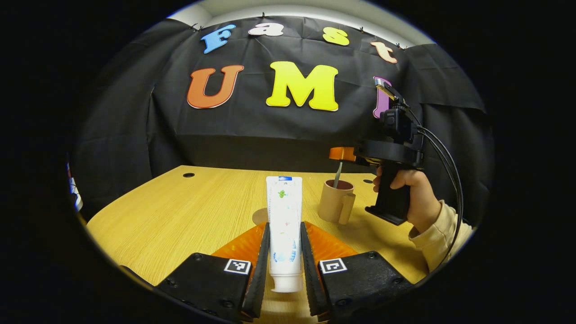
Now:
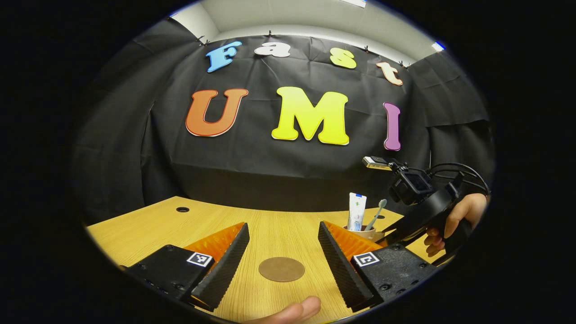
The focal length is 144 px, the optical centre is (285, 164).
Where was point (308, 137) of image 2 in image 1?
[299, 104]
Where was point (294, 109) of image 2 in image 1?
[287, 80]
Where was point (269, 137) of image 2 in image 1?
[264, 104]
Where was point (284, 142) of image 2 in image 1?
[277, 109]
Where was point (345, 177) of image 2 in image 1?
[334, 140]
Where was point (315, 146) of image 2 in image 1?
[306, 111]
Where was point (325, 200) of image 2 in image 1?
[315, 160]
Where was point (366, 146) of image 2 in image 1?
[355, 113]
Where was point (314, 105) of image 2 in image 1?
[305, 76]
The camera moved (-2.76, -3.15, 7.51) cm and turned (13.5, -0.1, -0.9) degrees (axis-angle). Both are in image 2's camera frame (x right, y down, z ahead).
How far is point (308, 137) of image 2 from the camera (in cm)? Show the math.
Same point in image 1: (299, 104)
Lens distortion: too large to triangulate
Estimated depth ≈ 58.5 cm
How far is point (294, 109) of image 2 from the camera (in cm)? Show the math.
Same point in image 1: (287, 80)
Lens distortion: too large to triangulate
Estimated depth ≈ 58.1 cm
